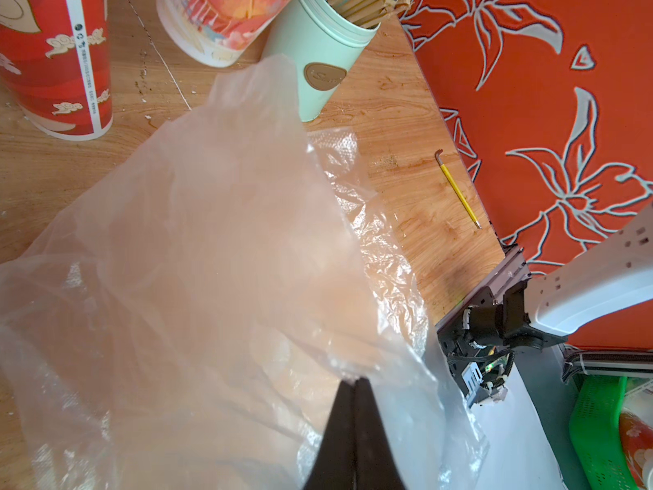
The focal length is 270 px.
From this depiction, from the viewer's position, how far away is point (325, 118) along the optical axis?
443 mm

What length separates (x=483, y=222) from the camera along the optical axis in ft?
1.99

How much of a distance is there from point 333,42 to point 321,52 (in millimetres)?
17

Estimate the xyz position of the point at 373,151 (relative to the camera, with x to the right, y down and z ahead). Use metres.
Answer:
(0.086, -0.158, 0.483)

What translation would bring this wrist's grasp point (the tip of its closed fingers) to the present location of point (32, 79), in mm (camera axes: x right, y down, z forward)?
(-208, -153, 108)

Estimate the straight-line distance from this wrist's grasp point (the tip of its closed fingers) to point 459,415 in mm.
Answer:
413

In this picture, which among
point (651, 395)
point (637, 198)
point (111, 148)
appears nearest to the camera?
point (111, 148)

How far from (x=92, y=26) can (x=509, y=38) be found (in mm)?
689

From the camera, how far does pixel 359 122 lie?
484 mm

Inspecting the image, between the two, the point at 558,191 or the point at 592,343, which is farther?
the point at 592,343

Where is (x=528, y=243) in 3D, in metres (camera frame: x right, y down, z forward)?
(0.502, -0.003, 0.636)

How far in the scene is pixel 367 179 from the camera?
44.7cm

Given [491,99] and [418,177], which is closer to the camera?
[418,177]

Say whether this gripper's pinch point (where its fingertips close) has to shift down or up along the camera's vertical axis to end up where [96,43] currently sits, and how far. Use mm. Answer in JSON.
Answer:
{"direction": "up", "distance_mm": 177}

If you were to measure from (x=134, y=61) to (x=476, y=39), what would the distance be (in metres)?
0.65

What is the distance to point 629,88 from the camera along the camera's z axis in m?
0.42

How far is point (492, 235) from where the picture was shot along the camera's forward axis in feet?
2.02

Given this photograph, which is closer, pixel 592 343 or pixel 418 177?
pixel 418 177

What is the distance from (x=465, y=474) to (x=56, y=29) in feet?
1.98

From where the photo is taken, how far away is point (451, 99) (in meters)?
0.66

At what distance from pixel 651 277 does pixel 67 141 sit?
560 millimetres

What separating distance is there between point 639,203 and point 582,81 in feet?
0.80

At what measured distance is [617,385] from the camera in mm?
537

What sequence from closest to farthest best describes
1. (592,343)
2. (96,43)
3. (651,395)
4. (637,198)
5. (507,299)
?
(96,43)
(507,299)
(637,198)
(651,395)
(592,343)

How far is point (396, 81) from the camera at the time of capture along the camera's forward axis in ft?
1.90

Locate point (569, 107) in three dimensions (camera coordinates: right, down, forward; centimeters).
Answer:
(48.3, -25.5, 49.2)

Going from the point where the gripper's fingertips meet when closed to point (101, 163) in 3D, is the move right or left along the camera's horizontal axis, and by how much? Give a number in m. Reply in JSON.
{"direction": "left", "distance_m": 0.222}
